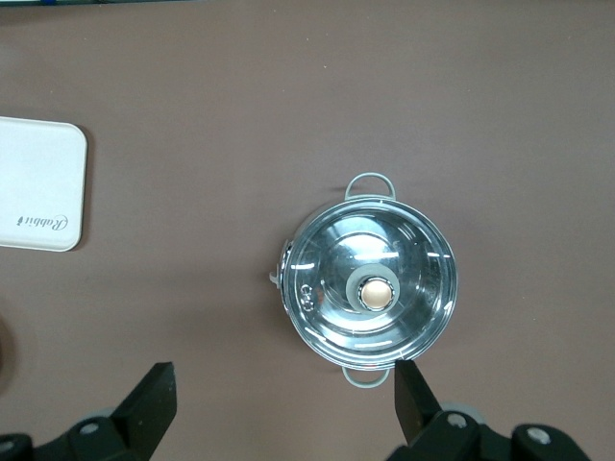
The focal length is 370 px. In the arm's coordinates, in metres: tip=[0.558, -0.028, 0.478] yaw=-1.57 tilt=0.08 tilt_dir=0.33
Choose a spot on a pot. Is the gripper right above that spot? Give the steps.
Pot: pixel (366, 274)
Where the gripper would land: (307, 260)
Offset right in the image ~ 0.077 m
Offset up in the image ~ -0.007 m
Image right, in the arm's axes = (cos(yaw), sin(yaw)) = (cos(-1.57), sin(-1.57)) = (0.001, -1.000)
Image up, in the arm's axes = (-sin(yaw), cos(yaw)) = (1.000, 0.001)
Move = offset right * image right + offset up * image up = 0.077 * (0.001, -1.000) + (-0.007) * (1.000, 0.001) = (-0.007, -0.077) m
New position = tip + move = (0.558, -0.028) + (-0.007, -0.077) = (0.551, -0.105) m
Distance to move = sqrt((-0.007)**2 + (-0.077)**2) = 0.077 m
Lined up (within 0.02 m)? 0.077 >= 0.02, so no
